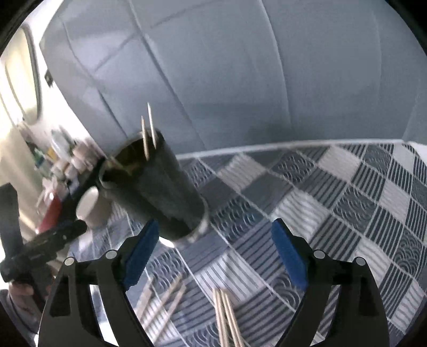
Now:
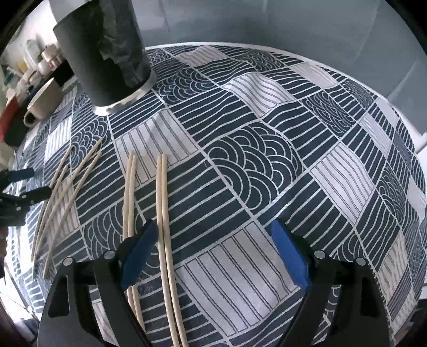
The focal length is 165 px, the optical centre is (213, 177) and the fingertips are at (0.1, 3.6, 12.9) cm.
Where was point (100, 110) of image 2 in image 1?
[167, 242]
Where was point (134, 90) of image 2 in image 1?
[195, 227]
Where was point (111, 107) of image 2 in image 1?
[177, 241]
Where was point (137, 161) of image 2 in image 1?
[220, 295]
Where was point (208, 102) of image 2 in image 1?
[263, 238]
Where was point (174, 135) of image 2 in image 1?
[244, 273]
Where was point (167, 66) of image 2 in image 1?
[215, 191]
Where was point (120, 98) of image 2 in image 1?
[186, 237]
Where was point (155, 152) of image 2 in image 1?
[233, 288]
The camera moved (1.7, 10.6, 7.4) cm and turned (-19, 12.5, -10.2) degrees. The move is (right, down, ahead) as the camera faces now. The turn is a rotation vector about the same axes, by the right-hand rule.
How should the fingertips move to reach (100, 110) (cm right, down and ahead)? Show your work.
Same point in image 1: (167, 242)
Lens distortion: too large to triangulate
Depth by eye ≈ 18.6 cm
Right of the camera ≈ -16.7 cm
Down from the camera ≈ -9.9 cm
Offset = (right, down, depth) - fingertips = (-16.7, -9.9, 18.6) - (0.1, 3.6, 12.9) = (-16.8, -13.5, 5.7) cm
Between the fingers? no
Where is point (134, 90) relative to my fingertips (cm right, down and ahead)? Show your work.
Same point in image 1: (195, 227)
Lens distortion: too large to triangulate
Depth by eye ≈ 18.3 cm
Right of the camera ≈ -10.8 cm
Down from the camera ≈ -11.9 cm
Offset = (right, down, depth) - fingertips = (-10.8, -11.9, 18.3) - (0.1, 3.6, 12.9) = (-10.9, -15.5, 5.4) cm
Between the fingers? no
